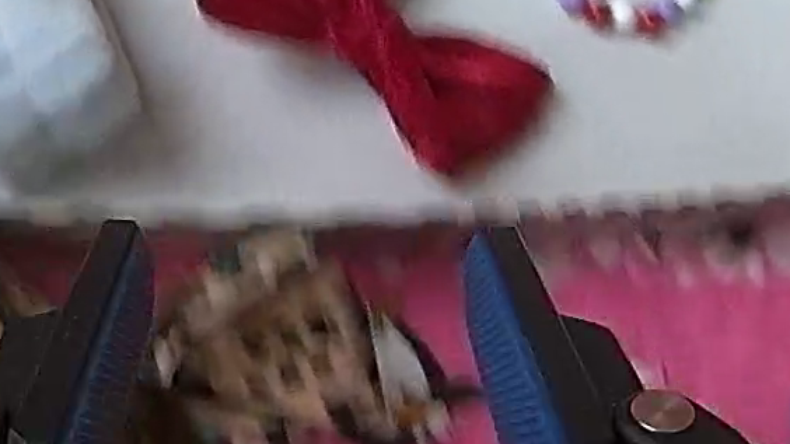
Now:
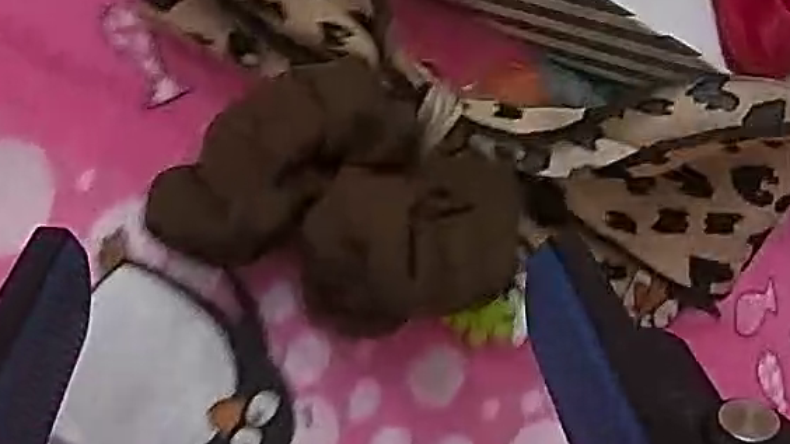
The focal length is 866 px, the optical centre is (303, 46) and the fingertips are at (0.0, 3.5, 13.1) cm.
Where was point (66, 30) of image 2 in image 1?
out of view
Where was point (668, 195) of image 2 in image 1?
[276, 351]
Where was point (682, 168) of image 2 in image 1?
[274, 325]
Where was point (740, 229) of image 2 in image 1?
[336, 366]
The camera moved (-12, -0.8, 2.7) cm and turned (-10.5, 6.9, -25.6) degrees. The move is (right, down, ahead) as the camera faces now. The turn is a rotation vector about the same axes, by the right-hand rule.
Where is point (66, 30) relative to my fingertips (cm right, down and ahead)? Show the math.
Same point in image 1: out of view, so can't triangulate
Estimated depth ≈ 16.6 cm
Right of the camera ≈ -4.7 cm
Down from the camera ≈ -0.3 cm
From the fingertips = (right, down, depth) - fingertips = (-4.7, -0.3, 16.6) - (0.0, 3.5, 13.1) = (-4.7, -3.8, 3.5) cm
Between the fingers? no
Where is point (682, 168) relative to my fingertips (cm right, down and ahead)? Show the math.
Same point in image 1: (274, 325)
Lens distortion: large, but it mostly cancels out here
Corrected for the turn = (274, 325) rotated by (10.5, -6.9, 25.6) degrees = (93, 105)
Parallax in x = 93 - 682 = -589 px
Pixels from centre = 93 - 303 = -210 px
Depth = (focal length × move right - pixels from centre × move ahead) / parallax = (866 × (-12) - (-210) × 2.7) / (-589) = (-10392 - (-567)) / (-589) = -9825 / (-589) = 16.7 cm
Right of the camera ≈ 7.9 cm
Down from the camera ≈ 2.6 cm
From the fingertips = (right, down, depth) - fingertips = (7.9, 2.6, 16.7) - (0.0, 3.5, 13.1) = (7.9, -0.9, 3.6) cm
Between the fingers? no
